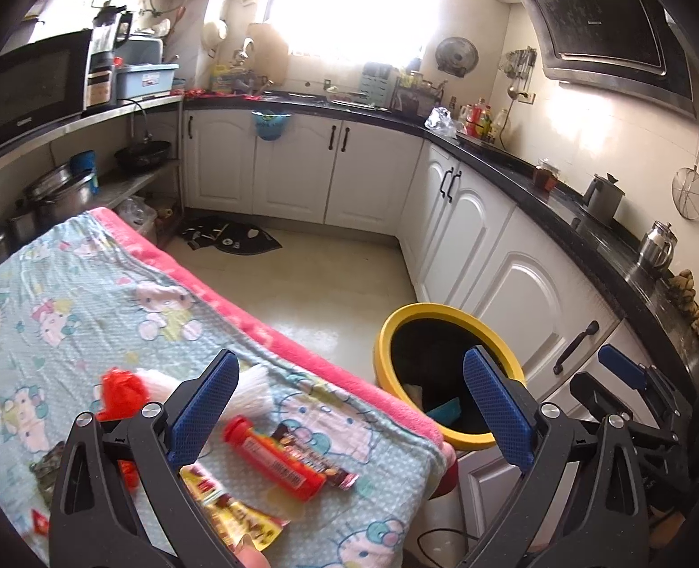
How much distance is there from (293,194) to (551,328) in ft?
4.311

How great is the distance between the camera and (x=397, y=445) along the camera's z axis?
23.5 centimetres

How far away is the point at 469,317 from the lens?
48.4 cm

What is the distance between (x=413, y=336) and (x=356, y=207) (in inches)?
42.99

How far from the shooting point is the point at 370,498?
18.8 centimetres

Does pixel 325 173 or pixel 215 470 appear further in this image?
pixel 325 173

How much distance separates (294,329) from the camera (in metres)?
1.045

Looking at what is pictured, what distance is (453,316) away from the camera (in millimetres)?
482

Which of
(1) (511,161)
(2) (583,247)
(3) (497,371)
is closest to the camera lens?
(3) (497,371)

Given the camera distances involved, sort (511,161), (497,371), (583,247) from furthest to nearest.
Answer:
1. (511,161)
2. (583,247)
3. (497,371)

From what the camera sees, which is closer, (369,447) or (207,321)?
(369,447)

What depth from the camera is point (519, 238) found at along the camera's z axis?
1.805 ft

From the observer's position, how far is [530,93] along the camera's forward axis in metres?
1.039

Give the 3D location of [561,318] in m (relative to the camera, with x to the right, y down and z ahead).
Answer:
(0.392, 0.067, 0.397)

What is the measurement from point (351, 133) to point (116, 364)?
1295mm

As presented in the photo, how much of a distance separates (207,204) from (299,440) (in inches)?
59.98

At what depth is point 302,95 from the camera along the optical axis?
1.412m

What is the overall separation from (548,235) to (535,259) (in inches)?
2.41

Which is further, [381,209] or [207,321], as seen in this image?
[381,209]

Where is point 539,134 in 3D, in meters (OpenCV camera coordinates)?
(1.000, -0.777, 1.039)

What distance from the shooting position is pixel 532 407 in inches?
2.62

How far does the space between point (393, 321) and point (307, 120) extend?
44.34 inches

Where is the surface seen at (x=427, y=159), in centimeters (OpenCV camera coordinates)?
(36.9, -58.4, 116.8)
